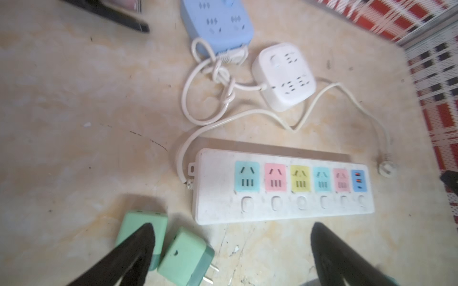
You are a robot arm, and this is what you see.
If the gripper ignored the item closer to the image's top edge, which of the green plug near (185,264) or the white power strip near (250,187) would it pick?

the green plug

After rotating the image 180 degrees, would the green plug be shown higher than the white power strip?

yes

